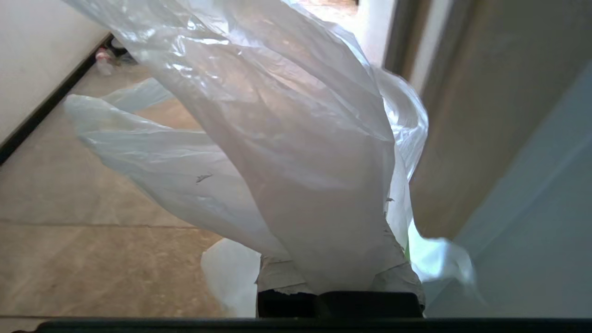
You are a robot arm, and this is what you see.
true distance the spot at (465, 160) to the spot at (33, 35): 157.1 centimeters
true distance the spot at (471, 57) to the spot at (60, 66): 162.6 centimeters
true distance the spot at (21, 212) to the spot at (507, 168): 120.6 centimeters
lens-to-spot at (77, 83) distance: 136.0 centimeters
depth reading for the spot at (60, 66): 127.9 centimeters
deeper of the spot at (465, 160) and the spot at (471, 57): the spot at (465, 160)
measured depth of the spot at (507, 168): 24.2 centimeters
